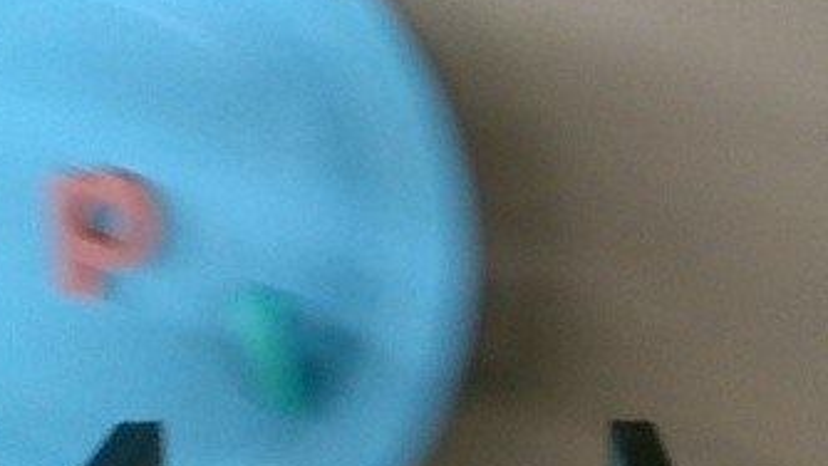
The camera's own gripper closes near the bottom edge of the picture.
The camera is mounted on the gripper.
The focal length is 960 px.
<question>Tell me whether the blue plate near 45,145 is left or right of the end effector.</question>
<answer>Left</answer>
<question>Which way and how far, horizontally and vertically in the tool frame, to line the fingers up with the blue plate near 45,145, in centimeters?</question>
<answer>9.1 cm to the left, 4.3 cm up</answer>
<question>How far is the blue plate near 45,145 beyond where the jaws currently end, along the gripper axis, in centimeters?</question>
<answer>About 8.1 cm</answer>
